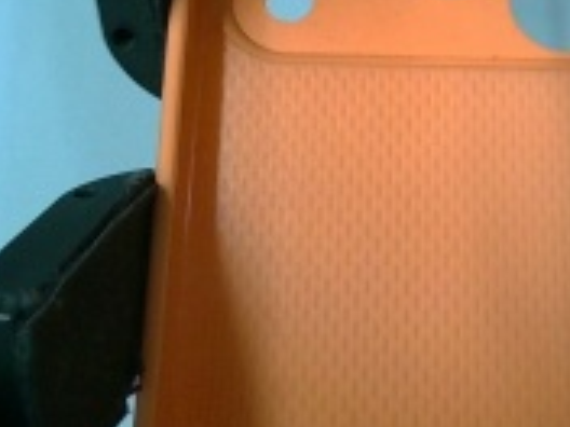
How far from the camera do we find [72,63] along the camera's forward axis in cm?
19.3

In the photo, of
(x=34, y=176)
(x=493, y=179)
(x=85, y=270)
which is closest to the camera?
(x=85, y=270)

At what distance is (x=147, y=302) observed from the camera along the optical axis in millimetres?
87

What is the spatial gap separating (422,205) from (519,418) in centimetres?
2.9

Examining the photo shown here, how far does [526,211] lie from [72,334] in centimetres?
5.7

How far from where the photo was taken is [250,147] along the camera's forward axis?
9.6cm

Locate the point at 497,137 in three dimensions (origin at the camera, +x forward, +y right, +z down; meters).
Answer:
(0.093, 0.029, -0.010)

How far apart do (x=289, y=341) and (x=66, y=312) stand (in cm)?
3.2

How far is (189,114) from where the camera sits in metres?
0.09

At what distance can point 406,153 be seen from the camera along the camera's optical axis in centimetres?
9.4

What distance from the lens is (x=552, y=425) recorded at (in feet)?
0.28

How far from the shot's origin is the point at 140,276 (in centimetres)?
8.5

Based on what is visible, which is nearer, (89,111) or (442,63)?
(442,63)

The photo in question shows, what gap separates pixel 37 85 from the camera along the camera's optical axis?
193 mm

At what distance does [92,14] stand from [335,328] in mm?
140

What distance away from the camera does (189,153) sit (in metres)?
0.09

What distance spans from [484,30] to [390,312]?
4.1 cm

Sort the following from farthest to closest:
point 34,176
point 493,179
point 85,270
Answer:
point 34,176 > point 493,179 > point 85,270

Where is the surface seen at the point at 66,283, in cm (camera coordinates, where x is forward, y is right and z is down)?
(6.8, -2.0, 0.6)

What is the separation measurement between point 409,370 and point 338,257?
0.02 metres

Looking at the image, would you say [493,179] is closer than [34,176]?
Yes

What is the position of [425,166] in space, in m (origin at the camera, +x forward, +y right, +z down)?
(0.093, 0.019, -0.006)

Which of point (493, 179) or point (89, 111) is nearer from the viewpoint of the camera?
point (493, 179)
